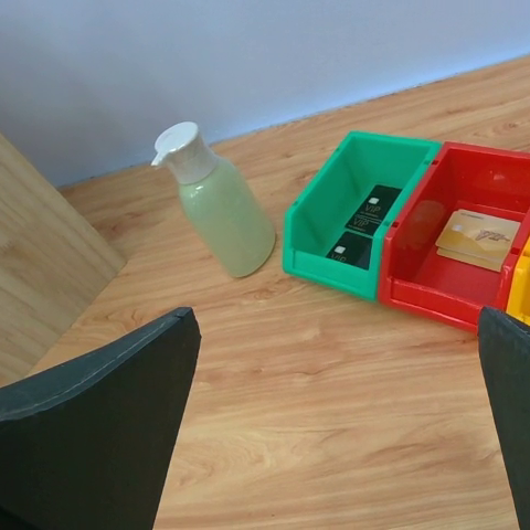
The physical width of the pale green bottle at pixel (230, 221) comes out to 7.3cm.
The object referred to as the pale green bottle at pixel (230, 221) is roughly 18.2cm long.
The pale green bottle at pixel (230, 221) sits 51.7cm from the camera.
